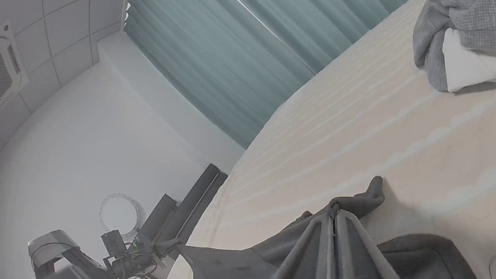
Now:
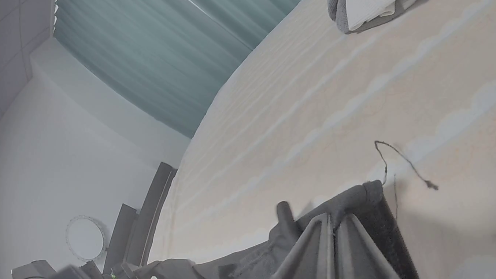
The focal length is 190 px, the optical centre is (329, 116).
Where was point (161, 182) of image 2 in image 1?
[206, 181]
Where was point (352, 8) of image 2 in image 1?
[454, 67]
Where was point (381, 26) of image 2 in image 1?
[485, 93]
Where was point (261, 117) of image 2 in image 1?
[331, 165]
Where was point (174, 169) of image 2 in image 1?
[221, 173]
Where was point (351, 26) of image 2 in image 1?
[450, 88]
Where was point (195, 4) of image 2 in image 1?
[265, 25]
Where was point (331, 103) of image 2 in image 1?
[427, 185]
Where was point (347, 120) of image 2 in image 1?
[449, 217]
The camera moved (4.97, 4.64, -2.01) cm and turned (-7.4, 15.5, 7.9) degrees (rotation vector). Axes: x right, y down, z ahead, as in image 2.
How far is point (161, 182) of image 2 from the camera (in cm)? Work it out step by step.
In image 1: (206, 181)
Lens distortion: too large to triangulate
Estimated depth: about 159.0 cm
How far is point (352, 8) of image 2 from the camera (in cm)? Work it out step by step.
In image 1: (454, 67)
Lens distortion: too large to triangulate
Estimated depth: about 23.9 cm
